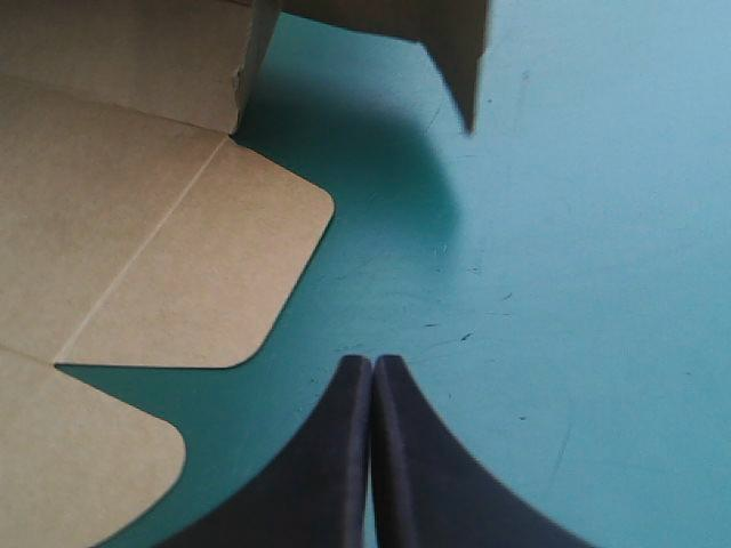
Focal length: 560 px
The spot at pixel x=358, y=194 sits 329 mm from the camera.
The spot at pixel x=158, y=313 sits 282 mm from the camera.
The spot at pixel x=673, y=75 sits 376 mm from the camera.
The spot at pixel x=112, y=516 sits 227 mm from the camera.
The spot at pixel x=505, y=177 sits 333 mm from the camera.
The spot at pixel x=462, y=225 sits 313 mm from the camera.
